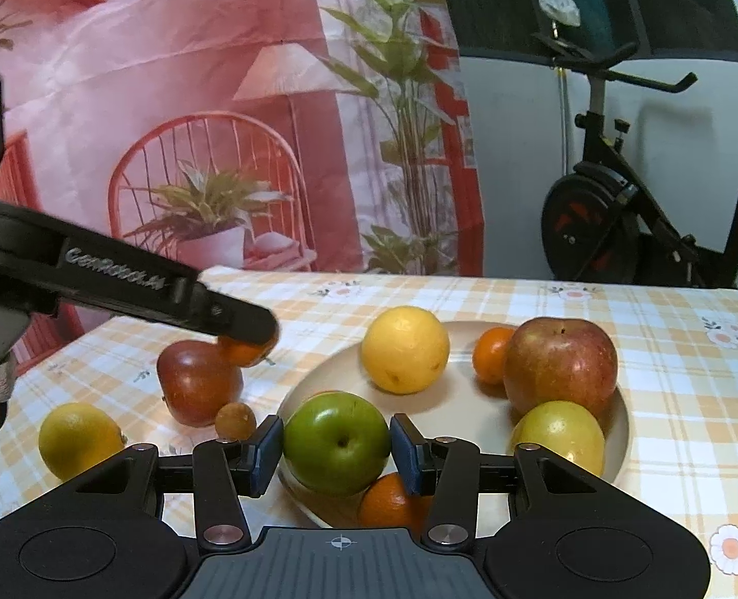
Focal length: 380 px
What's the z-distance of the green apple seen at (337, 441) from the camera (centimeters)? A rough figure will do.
12 centimeters
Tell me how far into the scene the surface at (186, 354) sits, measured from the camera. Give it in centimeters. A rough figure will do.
22 centimeters
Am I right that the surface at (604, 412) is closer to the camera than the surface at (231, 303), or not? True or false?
false
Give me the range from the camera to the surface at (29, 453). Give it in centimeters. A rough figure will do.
21 centimeters
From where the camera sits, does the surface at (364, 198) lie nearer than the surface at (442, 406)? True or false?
false
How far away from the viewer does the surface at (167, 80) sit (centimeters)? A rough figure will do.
57 centimeters
